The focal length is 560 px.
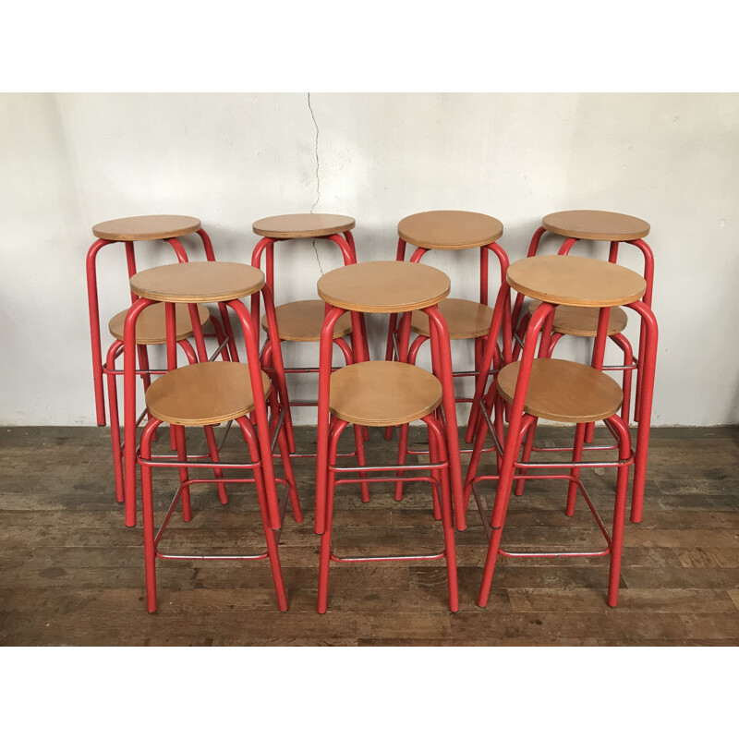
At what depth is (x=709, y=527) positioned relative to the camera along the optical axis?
257 cm

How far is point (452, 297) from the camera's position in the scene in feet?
10.1

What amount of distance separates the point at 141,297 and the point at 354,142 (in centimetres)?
142

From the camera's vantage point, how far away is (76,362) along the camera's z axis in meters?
3.32

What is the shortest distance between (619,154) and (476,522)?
1.92 meters

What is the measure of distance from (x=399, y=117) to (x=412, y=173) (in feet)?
0.86

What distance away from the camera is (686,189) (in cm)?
285

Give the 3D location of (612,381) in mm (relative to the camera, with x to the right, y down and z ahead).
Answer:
(937, 44, 2170)

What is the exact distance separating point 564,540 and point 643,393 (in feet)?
2.95

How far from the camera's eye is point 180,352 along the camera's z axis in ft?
11.0

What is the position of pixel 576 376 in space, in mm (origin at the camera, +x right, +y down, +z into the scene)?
(822, 27, 2234)

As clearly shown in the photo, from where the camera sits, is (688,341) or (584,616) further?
(688,341)

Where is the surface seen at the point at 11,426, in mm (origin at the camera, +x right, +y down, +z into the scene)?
(-2193, 348, 3453)

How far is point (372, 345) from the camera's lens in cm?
325

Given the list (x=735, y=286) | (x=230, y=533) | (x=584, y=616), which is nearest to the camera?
(x=584, y=616)

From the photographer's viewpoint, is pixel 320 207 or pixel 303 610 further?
pixel 320 207

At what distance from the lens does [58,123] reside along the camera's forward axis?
2.77 meters

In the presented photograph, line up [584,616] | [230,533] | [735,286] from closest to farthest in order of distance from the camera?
[584,616]
[230,533]
[735,286]

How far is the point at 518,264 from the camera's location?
2041 millimetres

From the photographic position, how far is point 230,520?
2.68 m

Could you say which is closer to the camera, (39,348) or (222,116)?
(222,116)

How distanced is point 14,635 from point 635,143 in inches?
135

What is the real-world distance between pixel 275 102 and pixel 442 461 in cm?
187
